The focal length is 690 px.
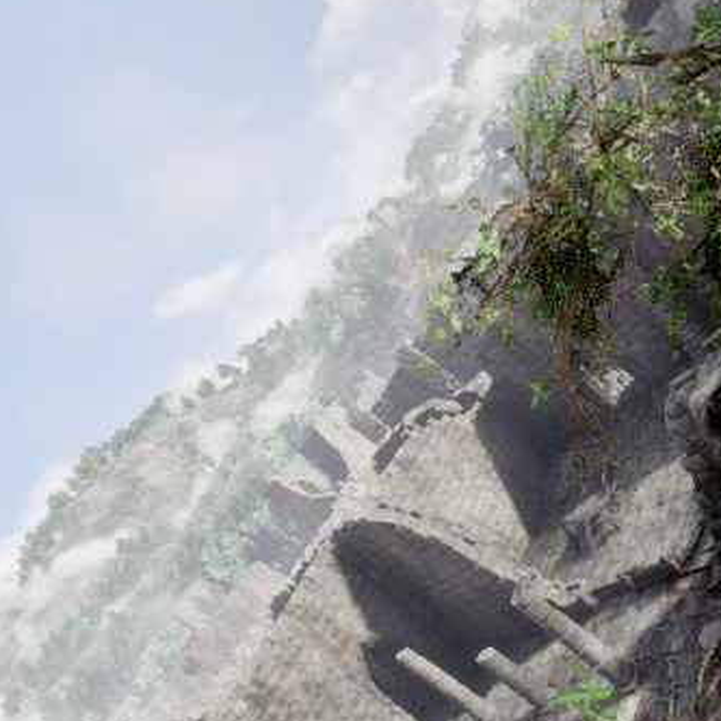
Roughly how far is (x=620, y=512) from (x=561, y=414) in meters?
6.92

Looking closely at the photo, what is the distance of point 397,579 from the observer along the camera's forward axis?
2407 centimetres

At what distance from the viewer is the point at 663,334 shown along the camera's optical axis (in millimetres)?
23457

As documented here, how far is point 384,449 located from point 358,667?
49.1 ft

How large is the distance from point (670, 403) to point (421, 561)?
37.6ft

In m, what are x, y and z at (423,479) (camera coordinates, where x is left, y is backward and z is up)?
(-2.61, -27.40, -4.86)

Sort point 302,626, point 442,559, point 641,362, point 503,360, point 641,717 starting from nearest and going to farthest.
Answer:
point 641,717, point 442,559, point 302,626, point 641,362, point 503,360

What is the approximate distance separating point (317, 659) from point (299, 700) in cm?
135

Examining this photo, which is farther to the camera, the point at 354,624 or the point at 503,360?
the point at 503,360

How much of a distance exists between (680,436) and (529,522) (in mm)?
15702

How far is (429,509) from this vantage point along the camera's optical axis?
26745 mm

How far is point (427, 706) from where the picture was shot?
2574 cm

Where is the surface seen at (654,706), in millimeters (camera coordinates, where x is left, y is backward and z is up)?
(-6189, -13764, -7282)

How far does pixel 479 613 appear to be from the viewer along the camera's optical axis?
22375mm

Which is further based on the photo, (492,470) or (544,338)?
(492,470)

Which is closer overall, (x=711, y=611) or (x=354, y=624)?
(x=711, y=611)

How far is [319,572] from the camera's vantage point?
24.2 meters

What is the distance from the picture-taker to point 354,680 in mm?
22588

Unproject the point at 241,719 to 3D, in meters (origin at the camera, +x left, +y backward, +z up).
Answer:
(3.55, -20.98, -11.03)

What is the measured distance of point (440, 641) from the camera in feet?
79.1

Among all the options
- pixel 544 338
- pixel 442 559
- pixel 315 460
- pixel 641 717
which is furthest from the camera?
pixel 315 460

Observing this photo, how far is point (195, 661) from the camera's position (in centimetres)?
6571

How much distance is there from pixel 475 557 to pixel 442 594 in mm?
3019
